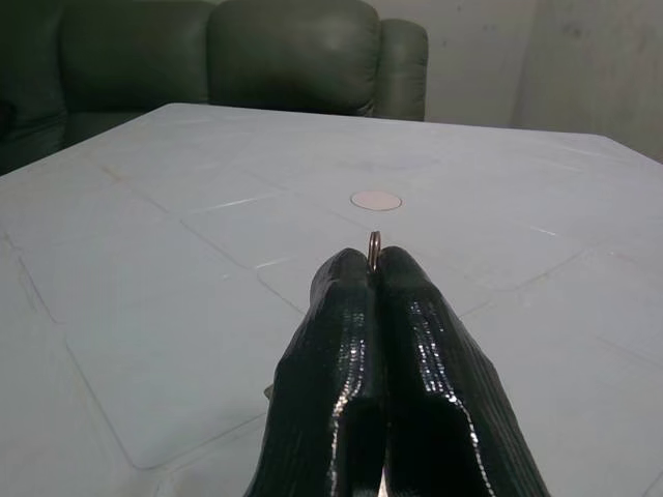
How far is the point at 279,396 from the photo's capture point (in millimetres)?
61

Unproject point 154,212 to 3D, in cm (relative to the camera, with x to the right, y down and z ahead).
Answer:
(-15.4, -2.8, 36.6)

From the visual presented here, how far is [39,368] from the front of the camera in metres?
0.205

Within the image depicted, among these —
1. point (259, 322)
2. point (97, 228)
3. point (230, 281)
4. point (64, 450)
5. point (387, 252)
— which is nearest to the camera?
point (387, 252)

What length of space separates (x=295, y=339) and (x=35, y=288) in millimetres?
264

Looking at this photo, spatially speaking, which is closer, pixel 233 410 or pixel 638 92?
pixel 233 410

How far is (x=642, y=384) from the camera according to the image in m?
0.210

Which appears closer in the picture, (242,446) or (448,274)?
(242,446)

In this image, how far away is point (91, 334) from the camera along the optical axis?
0.227 m

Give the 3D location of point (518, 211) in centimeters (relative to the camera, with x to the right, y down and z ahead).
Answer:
(17.9, -3.1, 39.9)

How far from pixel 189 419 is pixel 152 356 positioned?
4.7 centimetres

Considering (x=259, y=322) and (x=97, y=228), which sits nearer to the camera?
(x=259, y=322)

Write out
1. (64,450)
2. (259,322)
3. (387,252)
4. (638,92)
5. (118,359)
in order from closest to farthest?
(387,252)
(64,450)
(118,359)
(259,322)
(638,92)

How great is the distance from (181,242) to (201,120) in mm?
543

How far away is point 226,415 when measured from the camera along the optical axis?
0.185 meters

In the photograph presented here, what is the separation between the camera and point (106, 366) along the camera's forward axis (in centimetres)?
20.8

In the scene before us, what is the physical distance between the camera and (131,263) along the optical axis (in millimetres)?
293

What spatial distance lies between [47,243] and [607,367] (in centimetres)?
37.4

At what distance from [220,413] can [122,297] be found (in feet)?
0.375

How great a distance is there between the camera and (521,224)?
14.79 inches

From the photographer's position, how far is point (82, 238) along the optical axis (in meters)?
0.320

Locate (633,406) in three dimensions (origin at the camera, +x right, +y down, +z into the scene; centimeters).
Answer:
(14.3, 7.6, 19.8)

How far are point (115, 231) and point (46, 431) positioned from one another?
7.45 inches
